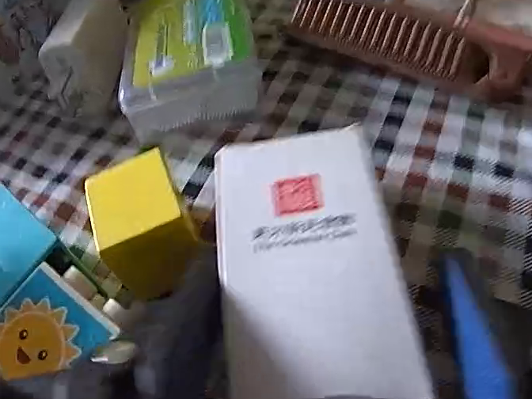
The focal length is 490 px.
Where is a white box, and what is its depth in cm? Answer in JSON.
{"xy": [322, 343], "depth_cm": 9.1}
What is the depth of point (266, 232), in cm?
11.0
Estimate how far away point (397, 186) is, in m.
0.151
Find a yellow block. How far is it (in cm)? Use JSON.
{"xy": [142, 225], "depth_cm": 11.4}
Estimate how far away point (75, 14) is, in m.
0.179
